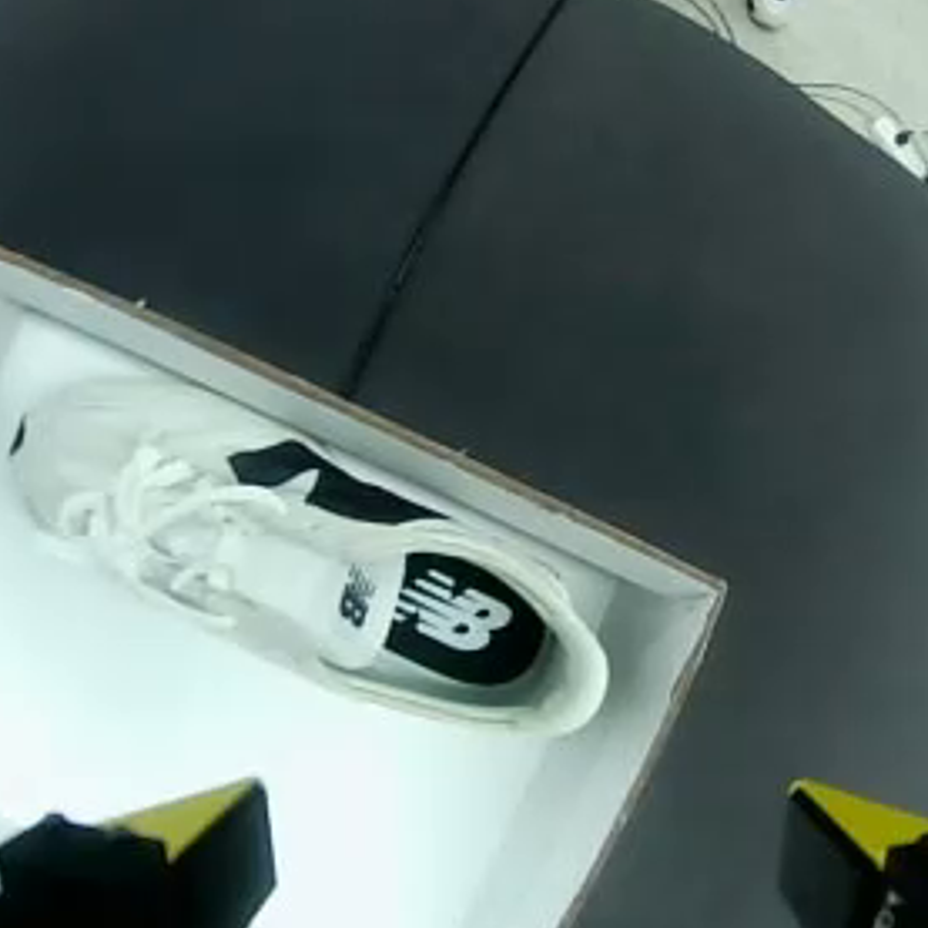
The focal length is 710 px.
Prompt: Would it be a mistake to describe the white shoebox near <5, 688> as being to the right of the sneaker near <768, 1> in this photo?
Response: yes

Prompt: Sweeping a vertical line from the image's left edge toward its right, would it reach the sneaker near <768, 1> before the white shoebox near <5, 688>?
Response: no

